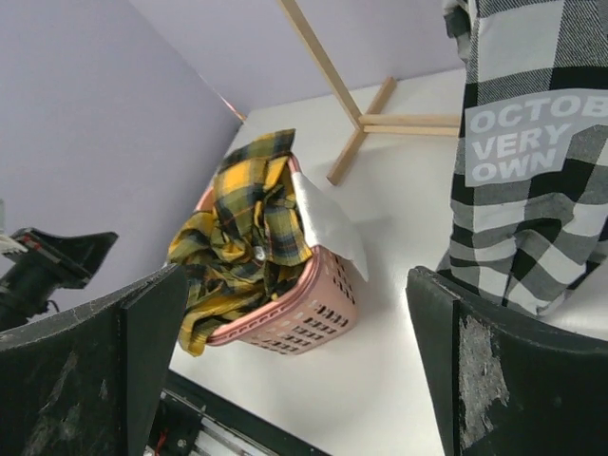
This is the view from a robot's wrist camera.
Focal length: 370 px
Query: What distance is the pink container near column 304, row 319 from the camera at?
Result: about 47.5 centimeters
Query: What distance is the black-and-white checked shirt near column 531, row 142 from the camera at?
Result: about 23.4 centimeters
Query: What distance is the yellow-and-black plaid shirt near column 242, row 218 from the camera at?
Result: about 56.0 centimeters
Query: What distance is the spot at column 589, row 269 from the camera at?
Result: about 36.7 centimeters
